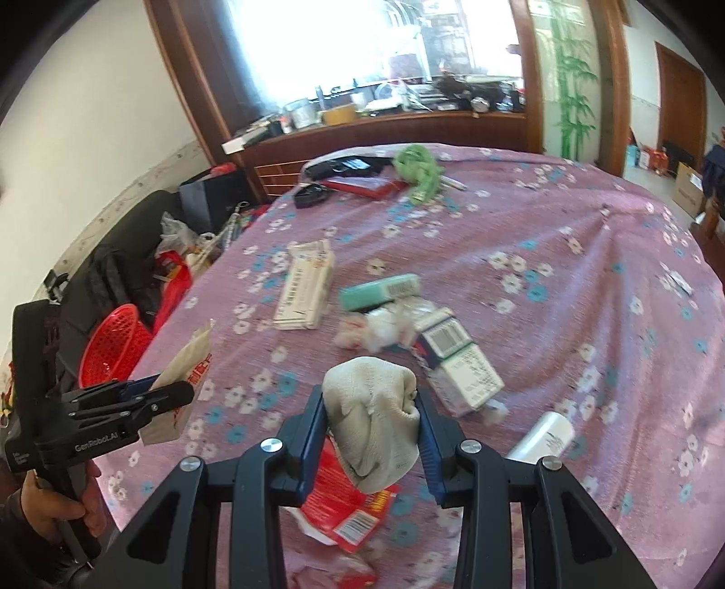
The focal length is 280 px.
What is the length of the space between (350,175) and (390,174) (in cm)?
8.2

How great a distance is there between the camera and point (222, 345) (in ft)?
1.051

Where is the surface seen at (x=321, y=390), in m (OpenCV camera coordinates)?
(-0.018, 0.029, 0.111)

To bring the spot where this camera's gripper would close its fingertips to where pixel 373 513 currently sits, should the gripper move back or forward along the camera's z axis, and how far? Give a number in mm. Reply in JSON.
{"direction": "forward", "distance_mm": 37}

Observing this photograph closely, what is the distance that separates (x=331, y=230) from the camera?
41.9cm

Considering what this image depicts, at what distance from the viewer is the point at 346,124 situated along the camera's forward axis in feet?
2.243

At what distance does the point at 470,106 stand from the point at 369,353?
2.182 ft

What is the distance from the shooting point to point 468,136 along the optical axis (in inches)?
22.77

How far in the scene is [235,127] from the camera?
978 millimetres

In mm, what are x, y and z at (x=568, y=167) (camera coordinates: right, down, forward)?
(429, -324, 406)

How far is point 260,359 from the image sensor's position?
29.2 cm

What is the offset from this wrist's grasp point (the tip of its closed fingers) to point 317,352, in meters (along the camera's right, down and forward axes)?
(-0.051, -0.004, 0.151)

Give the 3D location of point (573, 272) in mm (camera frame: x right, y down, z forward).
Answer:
(247, -58, 262)

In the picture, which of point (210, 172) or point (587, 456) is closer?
point (587, 456)

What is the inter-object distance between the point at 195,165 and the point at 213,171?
1.415 ft

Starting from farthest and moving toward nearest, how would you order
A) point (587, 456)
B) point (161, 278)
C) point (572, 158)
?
point (161, 278) > point (572, 158) > point (587, 456)

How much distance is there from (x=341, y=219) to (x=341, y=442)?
392 mm

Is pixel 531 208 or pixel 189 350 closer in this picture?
pixel 189 350

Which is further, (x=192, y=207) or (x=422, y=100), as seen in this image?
(x=192, y=207)

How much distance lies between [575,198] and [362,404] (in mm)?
506

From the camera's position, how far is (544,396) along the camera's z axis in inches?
7.63

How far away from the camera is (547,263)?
0.280 metres

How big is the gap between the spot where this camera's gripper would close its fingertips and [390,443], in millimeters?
34

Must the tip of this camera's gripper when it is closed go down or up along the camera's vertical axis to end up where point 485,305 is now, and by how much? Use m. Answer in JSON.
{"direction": "up", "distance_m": 0.052}

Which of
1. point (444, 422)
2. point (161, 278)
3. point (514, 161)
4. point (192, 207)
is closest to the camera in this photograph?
point (444, 422)

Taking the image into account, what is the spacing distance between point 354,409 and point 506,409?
15.7 cm

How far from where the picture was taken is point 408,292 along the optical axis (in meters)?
0.253
